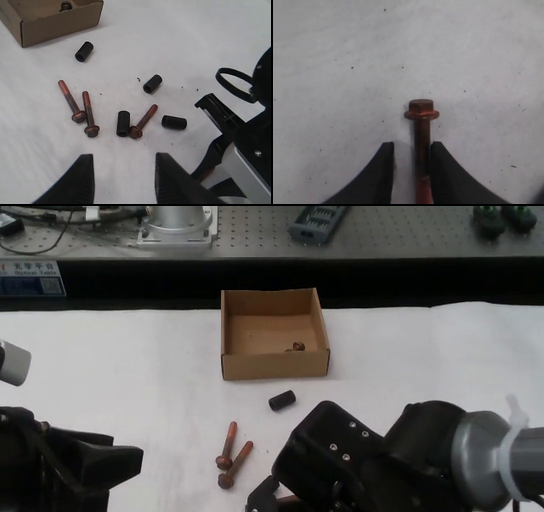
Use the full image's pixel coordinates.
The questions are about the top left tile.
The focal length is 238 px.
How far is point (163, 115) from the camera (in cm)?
37.2
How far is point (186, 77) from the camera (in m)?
0.44
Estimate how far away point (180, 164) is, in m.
0.33
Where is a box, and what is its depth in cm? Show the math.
Location: (63, 24)
Edges: (3, 23), (97, 23)
Apparent size = 97 − 3 = 94 px
True size ≈ 15.6 cm
Distance from the camera = focal length × true size ÷ apparent size = 238 × 15.6 ÷ 94 = 39.5 cm
